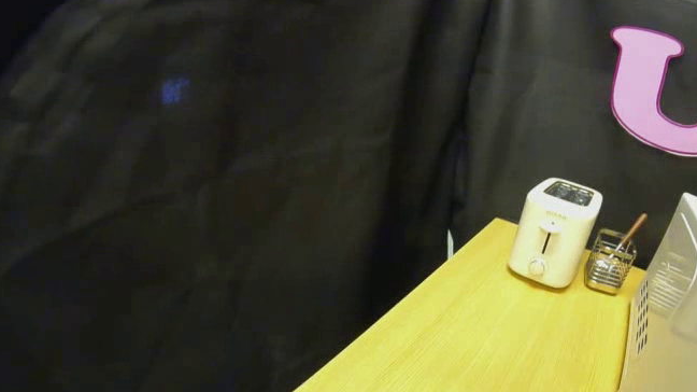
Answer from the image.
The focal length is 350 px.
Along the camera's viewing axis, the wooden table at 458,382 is 32.9 centimetres out.
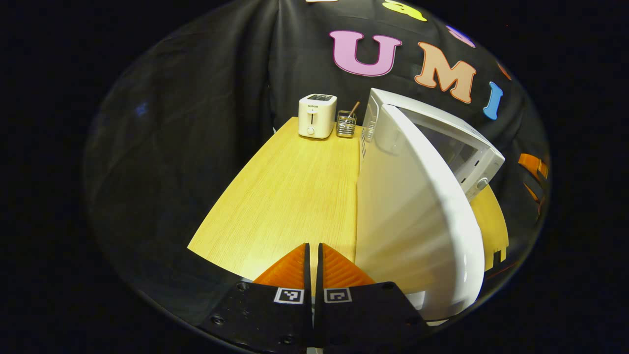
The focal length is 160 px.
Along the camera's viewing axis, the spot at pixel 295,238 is 29.8 centimetres out.
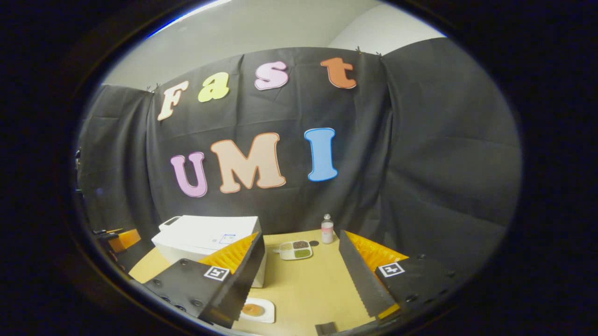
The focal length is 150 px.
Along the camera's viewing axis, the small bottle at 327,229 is 70.8 centimetres out.
